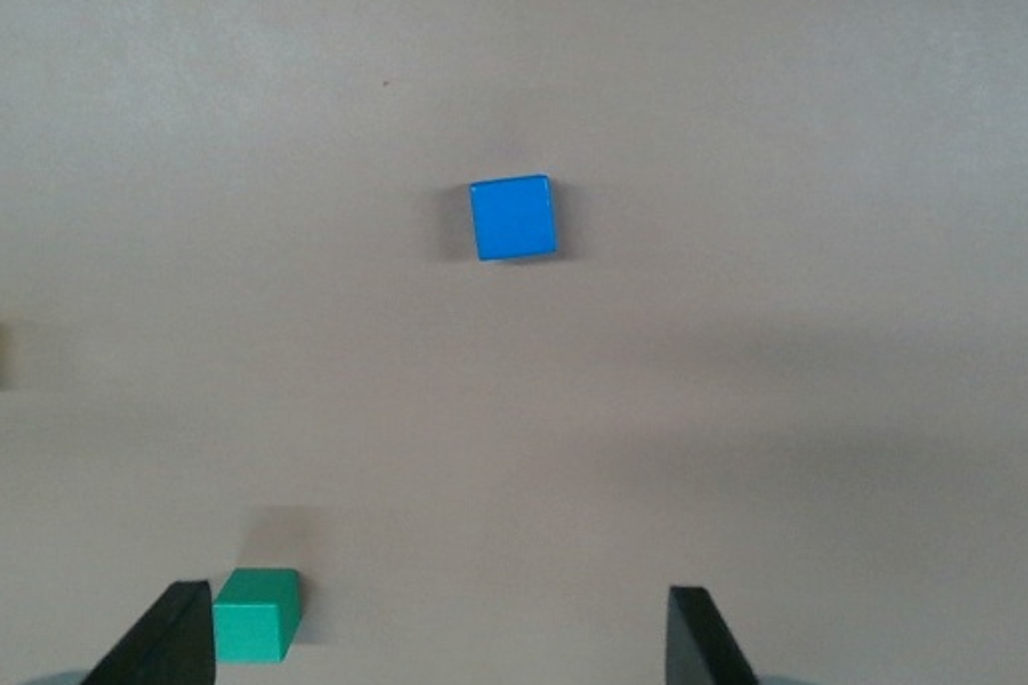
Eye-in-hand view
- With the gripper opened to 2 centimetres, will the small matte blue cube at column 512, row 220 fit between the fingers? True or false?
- false
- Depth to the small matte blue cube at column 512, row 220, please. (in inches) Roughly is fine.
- ~19 inches
